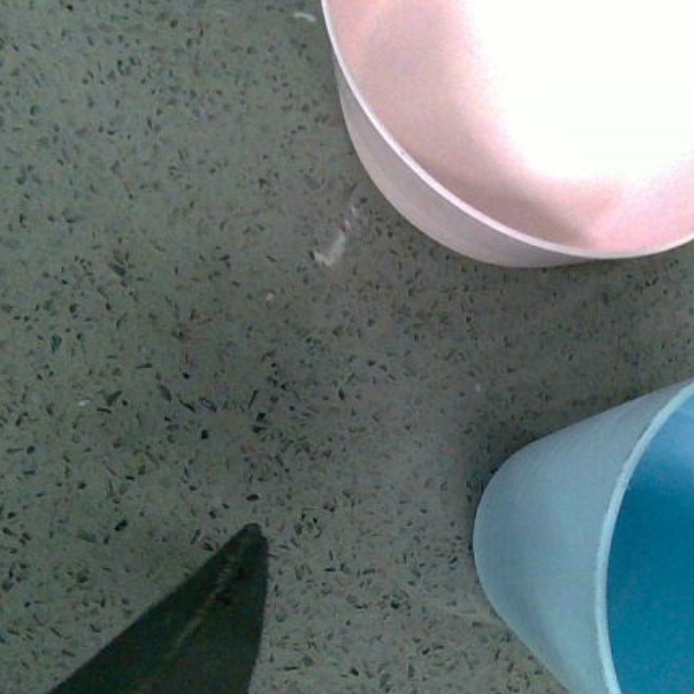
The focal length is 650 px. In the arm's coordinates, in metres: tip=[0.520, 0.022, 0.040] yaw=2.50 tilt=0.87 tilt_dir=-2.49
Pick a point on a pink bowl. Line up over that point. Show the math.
Pink bowl: pixel (556, 133)
Spot straight below the gripper: (381, 558)
Gap right in the picture: about 0.045 m
Gap up in the picture: about 0.126 m
Picture right, in the arm's axes = (cos(yaw), sin(yaw)) = (cos(2.50), sin(2.50)) = (-0.801, 0.598)
Picture up, in the arm's axes = (-sin(yaw), cos(yaw)) = (-0.598, -0.801)
Move = gap right * picture right + gap up * picture up = 0.045 * (-0.801, 0.598) + 0.126 * (-0.598, -0.801) = (-0.111, -0.074) m
Goal = tip + move = (0.520, 0.022) + (-0.111, -0.074) = (0.409, -0.052) m
Distance to move = sqrt((-0.111)^2 + (-0.074)^2) = 0.133 m
Lined up before the move (within 0.02 m)? 0.133 >= 0.02, so no
